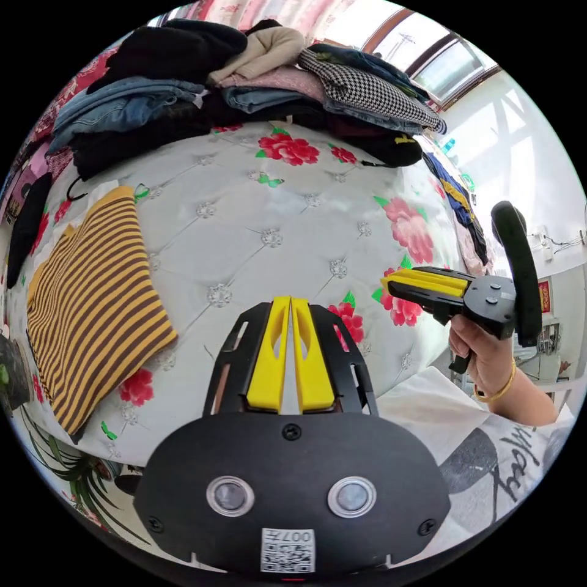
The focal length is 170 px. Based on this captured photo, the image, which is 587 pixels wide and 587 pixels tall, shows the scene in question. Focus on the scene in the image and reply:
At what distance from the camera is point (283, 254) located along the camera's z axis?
27.0 cm

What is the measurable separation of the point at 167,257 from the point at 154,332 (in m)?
0.117

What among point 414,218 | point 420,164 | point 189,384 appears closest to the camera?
point 189,384

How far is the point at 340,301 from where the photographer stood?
11.26 inches

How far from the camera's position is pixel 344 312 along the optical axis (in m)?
0.284

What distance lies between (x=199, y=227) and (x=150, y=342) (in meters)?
0.183

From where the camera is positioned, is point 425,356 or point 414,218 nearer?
point 425,356

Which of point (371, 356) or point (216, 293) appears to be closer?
point (216, 293)

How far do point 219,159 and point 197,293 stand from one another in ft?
0.943

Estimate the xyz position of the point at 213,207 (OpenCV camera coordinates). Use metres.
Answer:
(-0.142, -0.153, 0.249)

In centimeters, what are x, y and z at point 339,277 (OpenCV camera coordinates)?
(7.6, -3.6, 29.5)

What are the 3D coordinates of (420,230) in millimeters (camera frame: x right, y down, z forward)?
(376, -203, 415)

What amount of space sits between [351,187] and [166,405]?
560mm

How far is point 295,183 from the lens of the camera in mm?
307

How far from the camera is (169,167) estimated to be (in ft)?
0.767

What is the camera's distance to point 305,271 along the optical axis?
0.277 metres

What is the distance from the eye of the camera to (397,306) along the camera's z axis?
0.325 meters

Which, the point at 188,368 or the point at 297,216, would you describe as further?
the point at 297,216

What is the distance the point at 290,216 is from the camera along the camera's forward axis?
288 millimetres

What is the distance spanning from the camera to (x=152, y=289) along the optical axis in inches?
6.91

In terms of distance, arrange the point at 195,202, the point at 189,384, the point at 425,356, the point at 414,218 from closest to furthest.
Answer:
the point at 189,384
the point at 195,202
the point at 425,356
the point at 414,218

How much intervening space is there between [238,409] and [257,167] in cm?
39.4

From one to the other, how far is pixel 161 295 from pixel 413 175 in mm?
907
